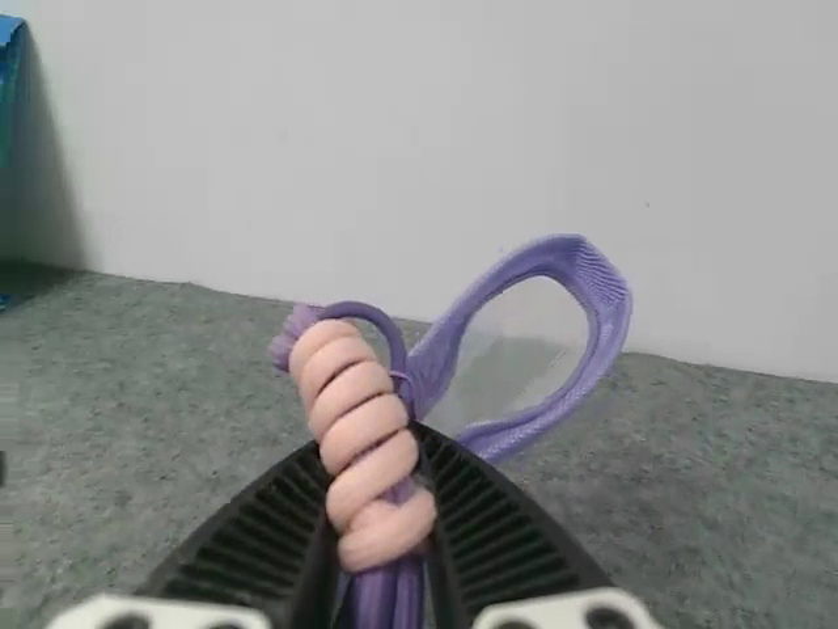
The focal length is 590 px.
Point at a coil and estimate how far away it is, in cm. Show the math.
Position in the image: (367, 447)
Edges: (330, 320), (394, 558)
Apparent size = √((394 − 330)² + (558 − 320)²) = 246 px
Real size ≈ 4.5 cm
Depth = focal length × real size / apparent size = 590 × 4.5 / 246 = 10.8 cm
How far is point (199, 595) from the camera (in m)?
0.08
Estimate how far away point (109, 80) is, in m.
0.49
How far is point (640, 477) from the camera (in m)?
0.38
